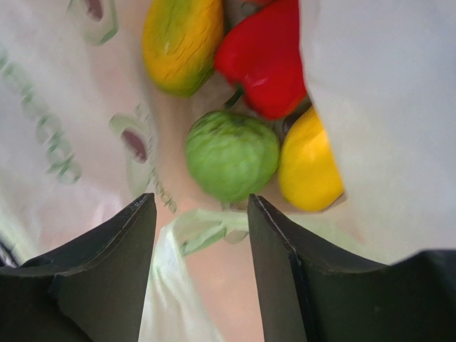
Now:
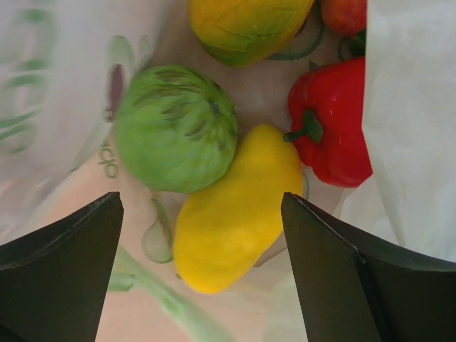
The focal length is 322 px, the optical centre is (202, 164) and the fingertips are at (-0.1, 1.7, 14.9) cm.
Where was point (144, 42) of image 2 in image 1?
[139, 109]
